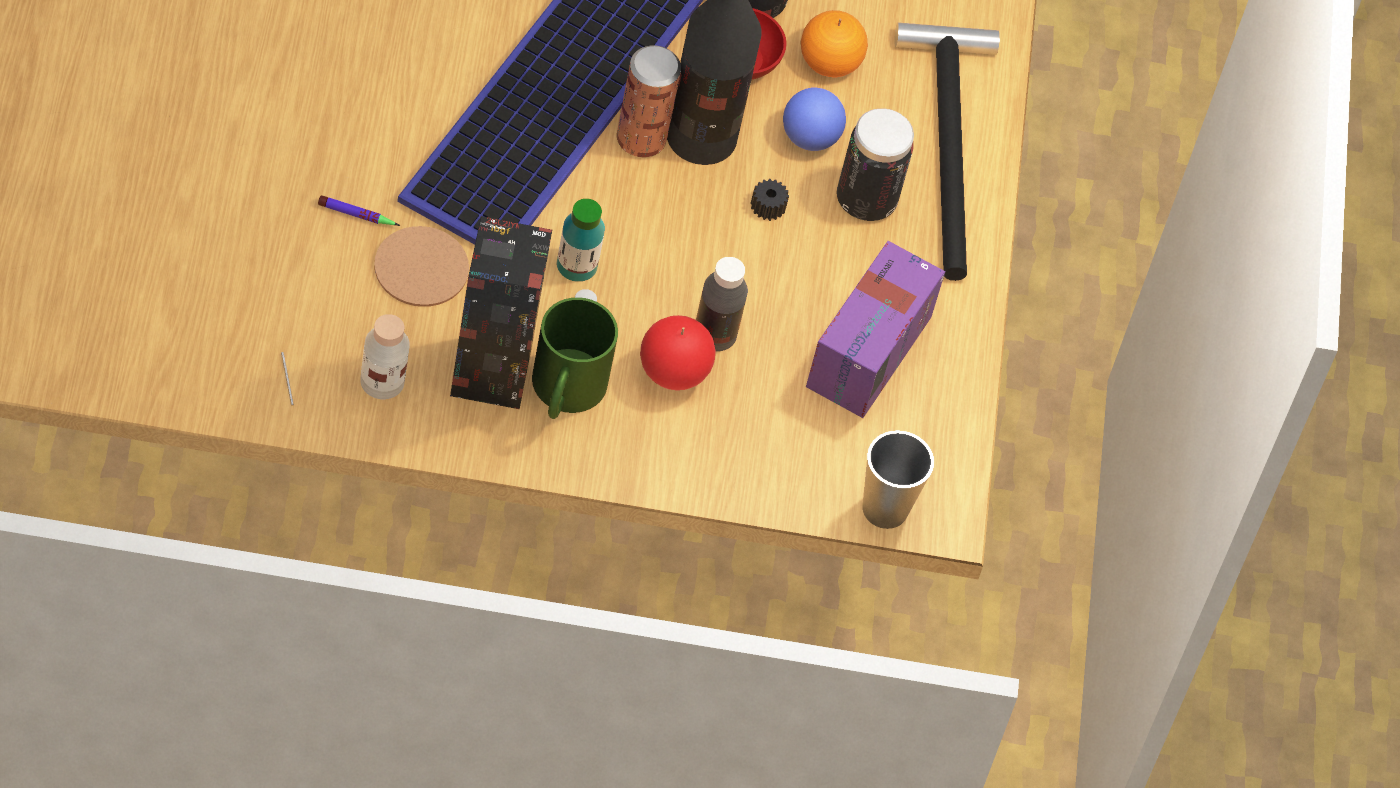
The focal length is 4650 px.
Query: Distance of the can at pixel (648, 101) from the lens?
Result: approximately 4.80m
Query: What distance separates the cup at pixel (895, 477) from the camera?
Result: approximately 4.68m
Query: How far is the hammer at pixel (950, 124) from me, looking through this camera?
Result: approximately 4.93m
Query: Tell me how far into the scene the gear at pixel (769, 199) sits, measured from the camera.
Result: approximately 4.85m
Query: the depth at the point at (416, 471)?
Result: approximately 4.65m
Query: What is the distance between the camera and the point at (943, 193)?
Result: approximately 4.89m
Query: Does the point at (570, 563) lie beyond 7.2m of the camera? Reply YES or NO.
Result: NO
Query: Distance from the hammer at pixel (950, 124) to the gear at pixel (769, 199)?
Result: approximately 0.22m
